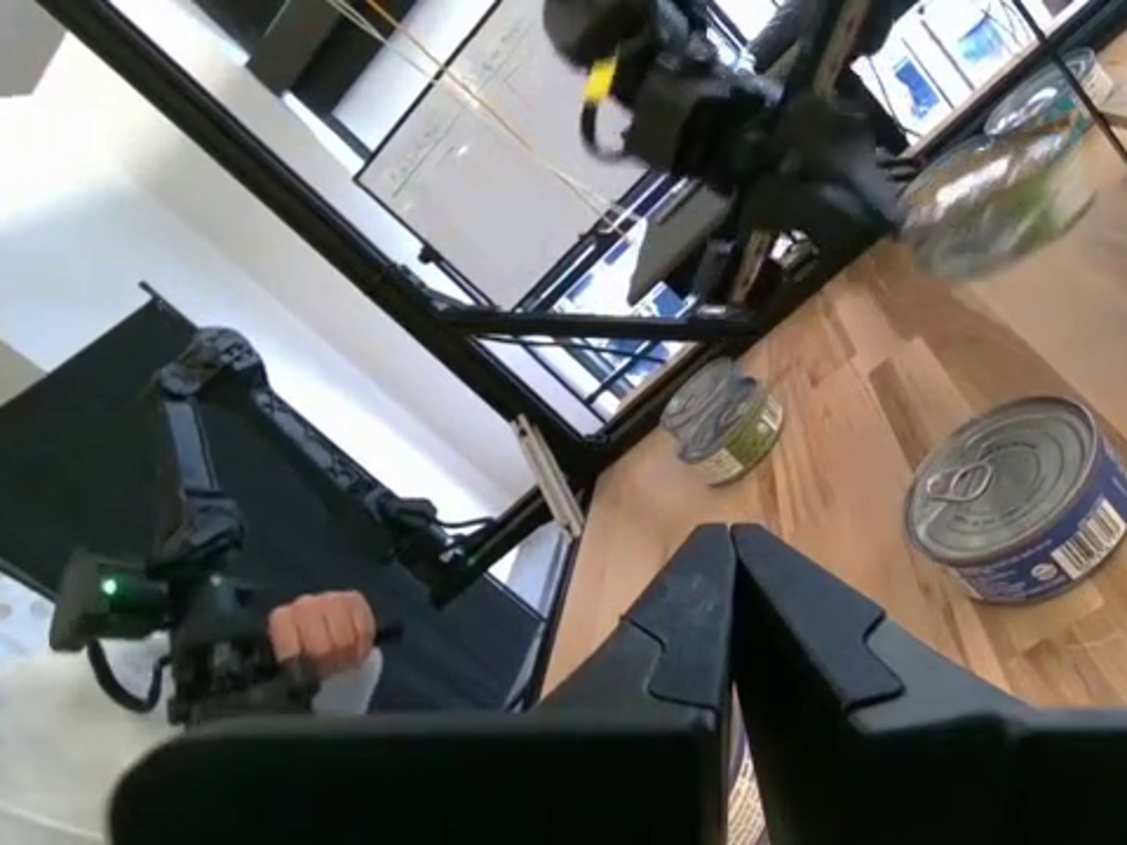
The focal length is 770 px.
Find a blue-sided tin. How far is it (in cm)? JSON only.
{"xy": [1022, 484], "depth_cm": 29.5}
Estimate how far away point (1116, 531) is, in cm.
28.1
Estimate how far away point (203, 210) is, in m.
2.221
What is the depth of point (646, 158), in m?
0.392
